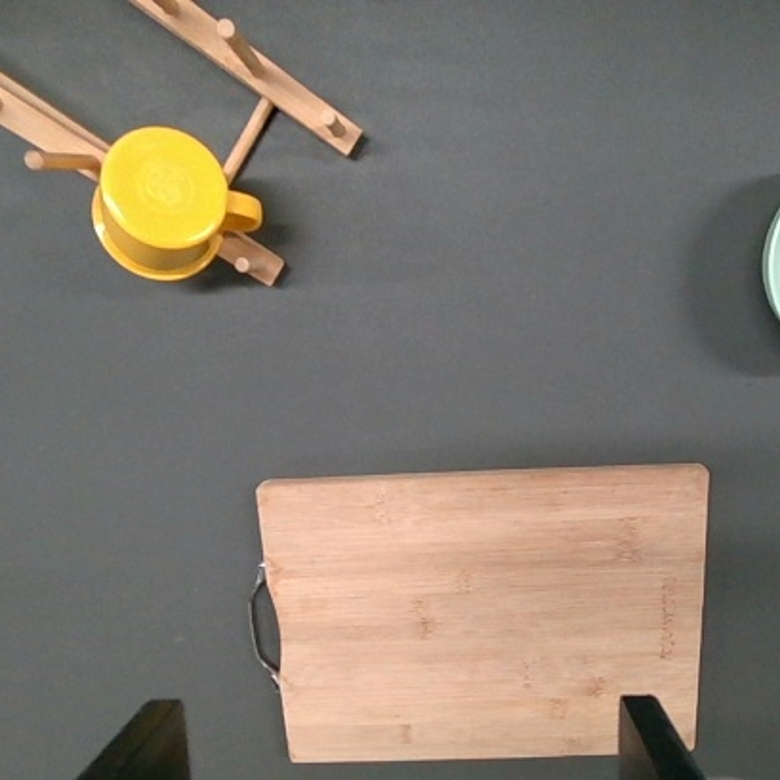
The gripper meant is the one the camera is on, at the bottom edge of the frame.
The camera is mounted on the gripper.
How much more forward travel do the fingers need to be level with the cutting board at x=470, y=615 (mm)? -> 398 millimetres
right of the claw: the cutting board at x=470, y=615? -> Yes
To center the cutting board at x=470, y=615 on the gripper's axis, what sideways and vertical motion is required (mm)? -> Right by 23 millimetres and down by 88 millimetres
